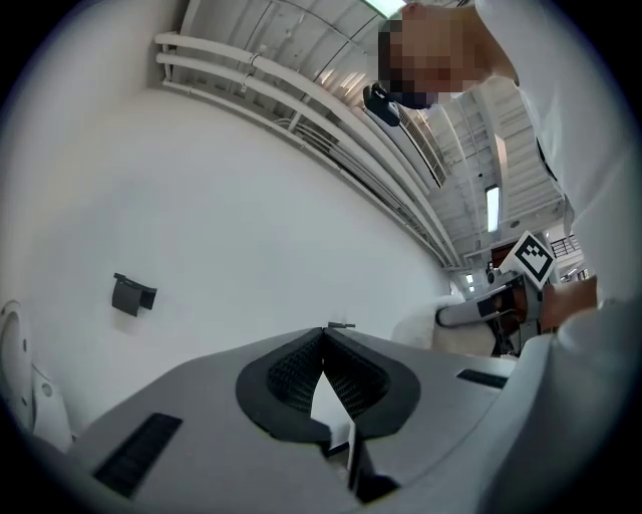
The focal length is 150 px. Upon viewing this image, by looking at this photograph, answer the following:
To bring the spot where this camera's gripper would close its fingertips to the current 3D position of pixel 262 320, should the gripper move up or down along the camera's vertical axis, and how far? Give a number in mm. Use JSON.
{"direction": "down", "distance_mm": 315}

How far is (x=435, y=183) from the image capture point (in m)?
1.628

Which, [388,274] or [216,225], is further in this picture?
[388,274]

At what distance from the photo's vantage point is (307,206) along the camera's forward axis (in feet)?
4.003

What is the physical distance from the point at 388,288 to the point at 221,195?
1.819 m

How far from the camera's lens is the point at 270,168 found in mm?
1099

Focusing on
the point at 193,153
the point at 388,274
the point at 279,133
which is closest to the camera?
the point at 193,153

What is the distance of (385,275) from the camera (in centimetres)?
166.4

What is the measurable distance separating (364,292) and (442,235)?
93.99 inches

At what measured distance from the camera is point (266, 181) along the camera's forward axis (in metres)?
1.047

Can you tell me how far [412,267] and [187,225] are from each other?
109.07 inches

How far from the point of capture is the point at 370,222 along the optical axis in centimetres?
176.6

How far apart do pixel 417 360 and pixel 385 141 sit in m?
1.842

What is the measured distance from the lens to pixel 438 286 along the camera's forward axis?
120.40 inches

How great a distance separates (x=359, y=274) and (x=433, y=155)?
1728 millimetres

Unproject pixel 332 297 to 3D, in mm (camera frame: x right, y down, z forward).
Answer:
(101, 318, 1132)

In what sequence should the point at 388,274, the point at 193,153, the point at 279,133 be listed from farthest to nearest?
the point at 388,274, the point at 279,133, the point at 193,153

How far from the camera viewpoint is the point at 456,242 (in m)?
3.191

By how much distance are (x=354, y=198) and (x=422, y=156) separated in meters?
0.952

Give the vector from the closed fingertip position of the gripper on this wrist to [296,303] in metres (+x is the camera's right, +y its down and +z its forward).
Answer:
(-0.156, 0.253, 0.837)

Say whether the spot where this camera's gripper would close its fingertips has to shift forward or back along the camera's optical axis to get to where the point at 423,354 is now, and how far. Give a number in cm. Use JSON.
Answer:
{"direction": "back", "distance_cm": 4.8}

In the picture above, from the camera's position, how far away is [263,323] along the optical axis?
0.793 meters

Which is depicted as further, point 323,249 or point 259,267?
point 323,249

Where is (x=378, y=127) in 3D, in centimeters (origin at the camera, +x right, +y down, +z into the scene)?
(57.7, -125.0, 115.0)

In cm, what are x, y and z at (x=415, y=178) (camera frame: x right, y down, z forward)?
(123.7, -100.5, 161.9)

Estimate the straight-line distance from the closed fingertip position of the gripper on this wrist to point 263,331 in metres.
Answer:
0.834
